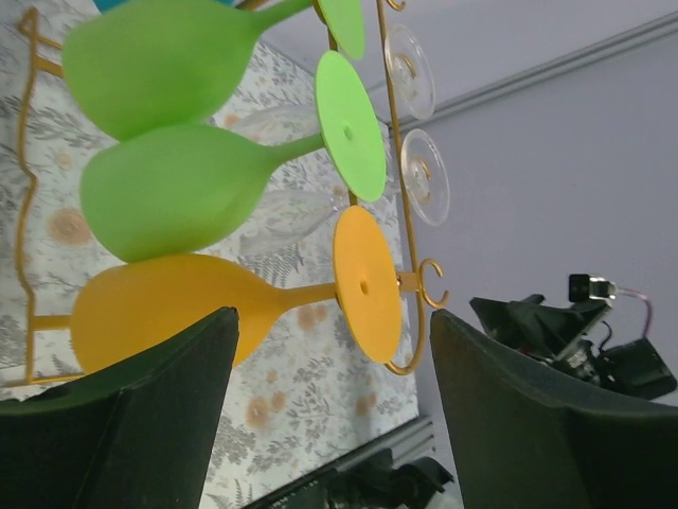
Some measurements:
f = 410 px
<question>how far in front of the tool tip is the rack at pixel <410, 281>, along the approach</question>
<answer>7.8 cm</answer>
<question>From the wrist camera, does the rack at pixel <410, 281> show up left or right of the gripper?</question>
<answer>right</answer>
